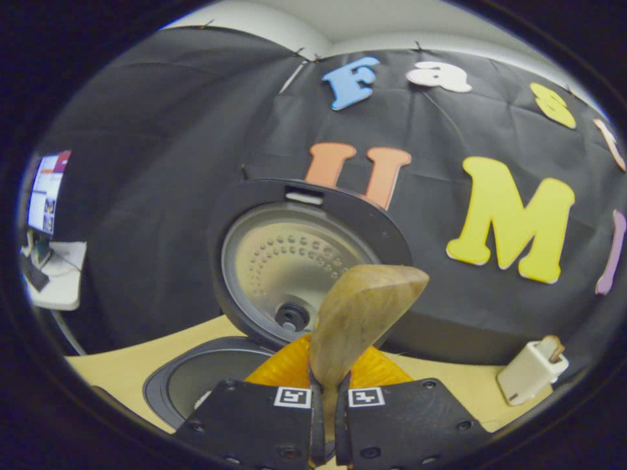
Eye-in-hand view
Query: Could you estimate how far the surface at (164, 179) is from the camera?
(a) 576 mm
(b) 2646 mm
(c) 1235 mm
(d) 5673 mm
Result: (a)
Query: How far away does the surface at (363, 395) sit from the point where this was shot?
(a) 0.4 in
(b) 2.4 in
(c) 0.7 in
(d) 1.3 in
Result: (b)
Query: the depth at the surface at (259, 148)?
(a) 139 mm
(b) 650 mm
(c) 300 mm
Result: (b)
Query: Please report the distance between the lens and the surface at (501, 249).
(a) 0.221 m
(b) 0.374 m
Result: (b)
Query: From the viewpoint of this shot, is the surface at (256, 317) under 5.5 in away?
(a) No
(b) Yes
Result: (a)
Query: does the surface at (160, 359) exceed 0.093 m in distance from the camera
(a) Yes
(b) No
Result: (a)
